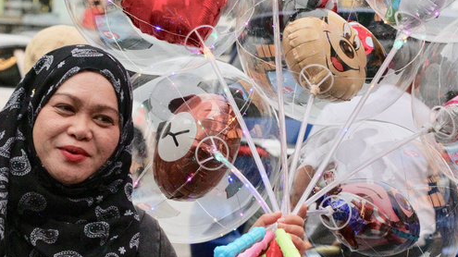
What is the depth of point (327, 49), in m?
3.402
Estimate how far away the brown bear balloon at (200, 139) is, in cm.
344.9
